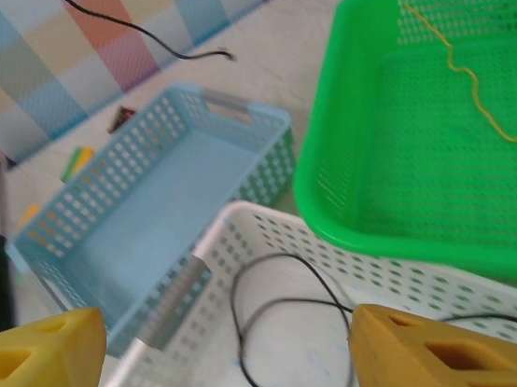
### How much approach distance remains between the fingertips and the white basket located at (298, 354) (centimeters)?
15

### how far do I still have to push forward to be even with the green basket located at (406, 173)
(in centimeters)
28

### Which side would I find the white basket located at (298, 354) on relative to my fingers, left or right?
right

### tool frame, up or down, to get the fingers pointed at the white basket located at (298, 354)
down

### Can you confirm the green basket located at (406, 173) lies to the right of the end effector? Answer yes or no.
yes

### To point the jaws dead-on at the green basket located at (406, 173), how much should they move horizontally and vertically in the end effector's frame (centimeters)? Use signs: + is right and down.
[19, 8]

